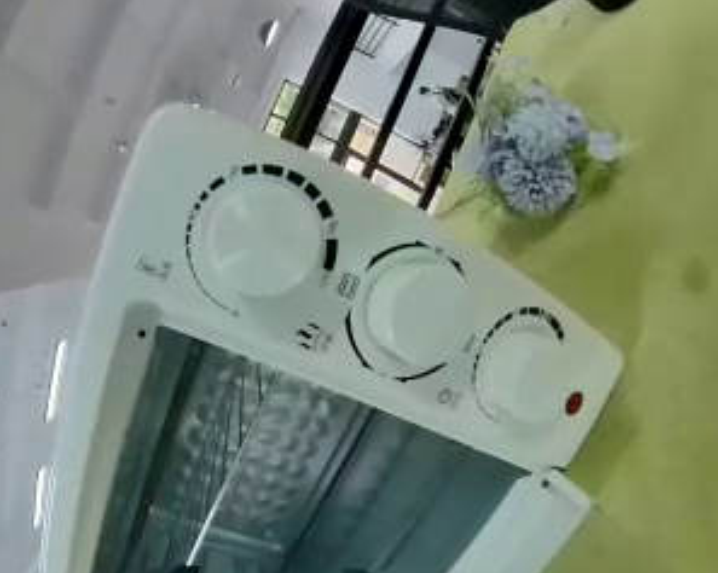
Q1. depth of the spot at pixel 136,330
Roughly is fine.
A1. 12 centimeters

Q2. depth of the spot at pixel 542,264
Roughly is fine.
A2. 32 centimeters

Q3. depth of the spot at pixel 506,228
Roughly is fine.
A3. 40 centimeters

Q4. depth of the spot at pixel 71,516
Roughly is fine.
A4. 11 centimeters

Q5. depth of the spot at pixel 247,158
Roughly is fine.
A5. 13 centimeters

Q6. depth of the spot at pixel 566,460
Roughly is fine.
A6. 19 centimeters

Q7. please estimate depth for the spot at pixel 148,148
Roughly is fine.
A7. 12 centimeters

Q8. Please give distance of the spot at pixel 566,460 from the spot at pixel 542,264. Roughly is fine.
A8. 18 centimeters

